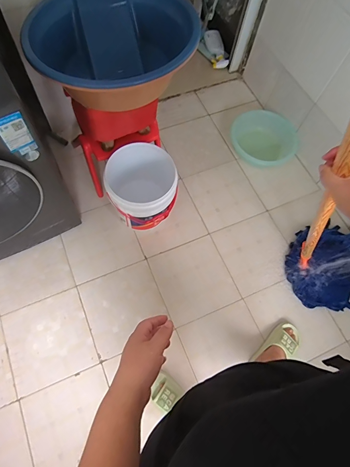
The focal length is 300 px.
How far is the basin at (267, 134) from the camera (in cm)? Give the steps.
Opposite edges: (230, 139), (297, 139)
True size: about 32.8 cm
Size in the image = 297 - 230 = 67 px
Depth = focal length * true size / size in the image = 300 * 32.8 / 67 = 146.9 cm
